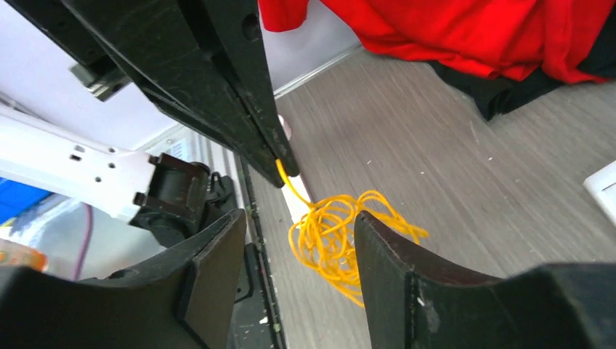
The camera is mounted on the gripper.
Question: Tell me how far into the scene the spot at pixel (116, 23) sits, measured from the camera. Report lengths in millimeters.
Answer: Maybe 78 mm.

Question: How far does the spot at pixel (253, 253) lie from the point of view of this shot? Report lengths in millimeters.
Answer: Depth: 411 mm.

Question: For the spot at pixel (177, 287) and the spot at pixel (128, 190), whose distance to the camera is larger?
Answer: The spot at pixel (128, 190) is farther.

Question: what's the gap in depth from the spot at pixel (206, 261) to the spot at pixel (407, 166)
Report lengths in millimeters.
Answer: My estimate is 295 mm.

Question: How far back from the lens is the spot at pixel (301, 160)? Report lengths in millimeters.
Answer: I'd estimate 465 mm.

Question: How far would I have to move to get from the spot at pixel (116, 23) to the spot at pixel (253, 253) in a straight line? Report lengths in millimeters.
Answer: It comes to 360 mm.

